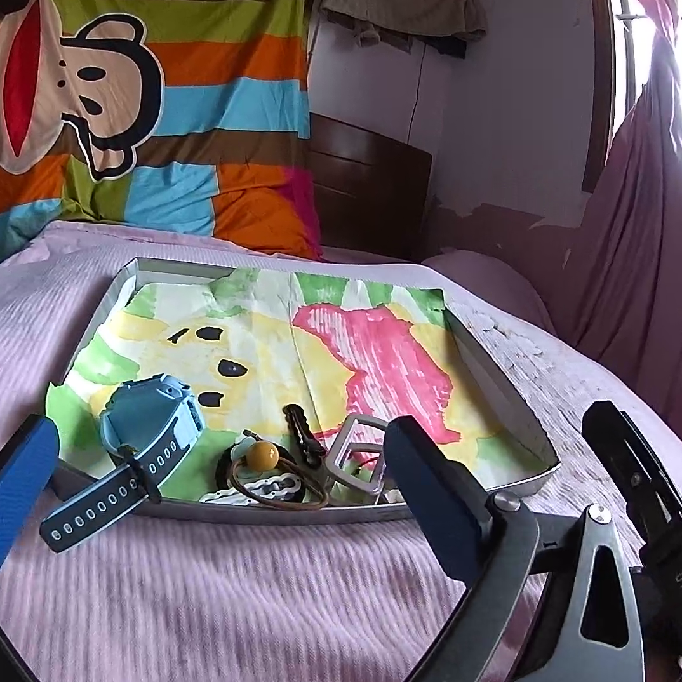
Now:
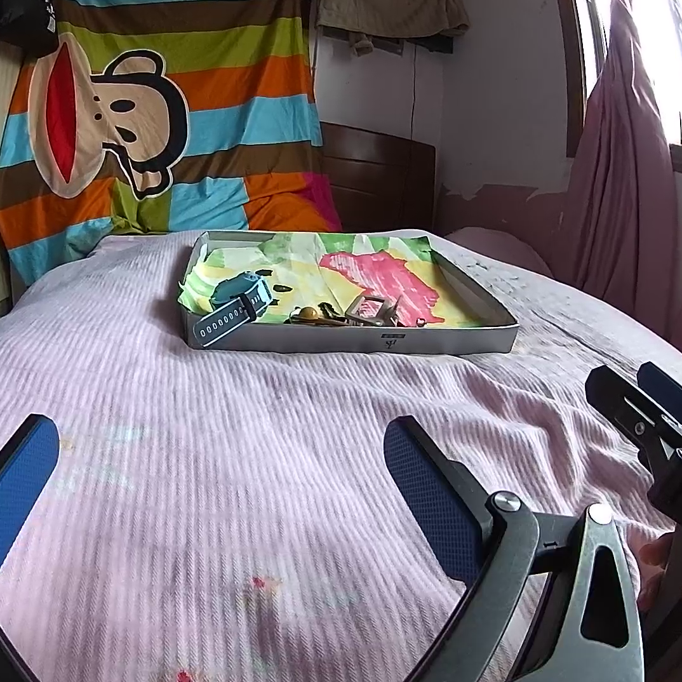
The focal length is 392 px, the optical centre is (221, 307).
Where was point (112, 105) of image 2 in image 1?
[80, 72]
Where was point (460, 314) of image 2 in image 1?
[479, 421]
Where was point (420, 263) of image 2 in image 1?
[429, 328]
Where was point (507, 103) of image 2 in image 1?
[520, 121]
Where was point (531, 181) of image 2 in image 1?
[537, 210]
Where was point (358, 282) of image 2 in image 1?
[345, 357]
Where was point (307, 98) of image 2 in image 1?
[299, 85]
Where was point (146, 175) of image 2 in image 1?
[107, 153]
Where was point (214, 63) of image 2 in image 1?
[200, 36]
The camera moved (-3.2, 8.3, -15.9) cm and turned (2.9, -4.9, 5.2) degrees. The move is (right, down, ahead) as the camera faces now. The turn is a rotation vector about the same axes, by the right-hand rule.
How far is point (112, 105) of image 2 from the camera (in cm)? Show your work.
Same point in image 1: (80, 72)
Lens distortion: too large to triangulate
Depth ≈ 135.7 cm
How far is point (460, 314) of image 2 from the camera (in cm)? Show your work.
Same point in image 1: (479, 421)
Lens distortion: too large to triangulate
Depth ≈ 40.6 cm
